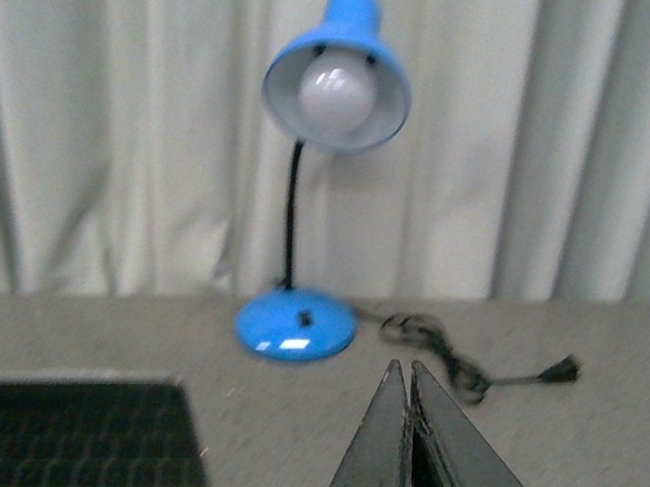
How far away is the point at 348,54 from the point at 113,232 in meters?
0.420

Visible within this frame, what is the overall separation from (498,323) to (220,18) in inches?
18.87

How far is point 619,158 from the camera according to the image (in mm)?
639

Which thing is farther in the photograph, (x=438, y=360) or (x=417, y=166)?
(x=417, y=166)

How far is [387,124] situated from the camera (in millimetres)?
429

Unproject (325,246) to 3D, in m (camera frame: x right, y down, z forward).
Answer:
(0.001, 0.004, 0.660)

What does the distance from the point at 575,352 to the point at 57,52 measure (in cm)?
66.5

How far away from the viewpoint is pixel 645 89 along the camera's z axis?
597mm

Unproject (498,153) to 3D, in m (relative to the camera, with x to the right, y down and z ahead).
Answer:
(0.208, -0.109, 0.616)

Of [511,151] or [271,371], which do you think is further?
[511,151]

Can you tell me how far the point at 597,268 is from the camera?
70.2 cm

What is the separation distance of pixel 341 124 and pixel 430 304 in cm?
34.9

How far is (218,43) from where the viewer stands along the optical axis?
55.6cm

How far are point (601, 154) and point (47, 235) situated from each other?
27.37 inches

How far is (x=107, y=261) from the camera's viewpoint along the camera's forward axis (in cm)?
68.1

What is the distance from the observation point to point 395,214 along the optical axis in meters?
0.657

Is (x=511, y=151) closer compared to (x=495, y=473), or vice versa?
(x=495, y=473)

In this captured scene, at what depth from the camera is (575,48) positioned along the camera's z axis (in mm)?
580

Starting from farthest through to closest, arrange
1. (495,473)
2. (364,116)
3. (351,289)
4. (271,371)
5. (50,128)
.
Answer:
1. (351,289)
2. (50,128)
3. (271,371)
4. (364,116)
5. (495,473)

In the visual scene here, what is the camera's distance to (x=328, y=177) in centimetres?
62.3

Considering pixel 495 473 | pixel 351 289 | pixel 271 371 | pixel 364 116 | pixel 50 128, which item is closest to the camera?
pixel 495 473

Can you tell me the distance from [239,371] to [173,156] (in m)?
0.248

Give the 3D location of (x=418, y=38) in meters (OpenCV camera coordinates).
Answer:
(0.107, -0.234, 0.591)
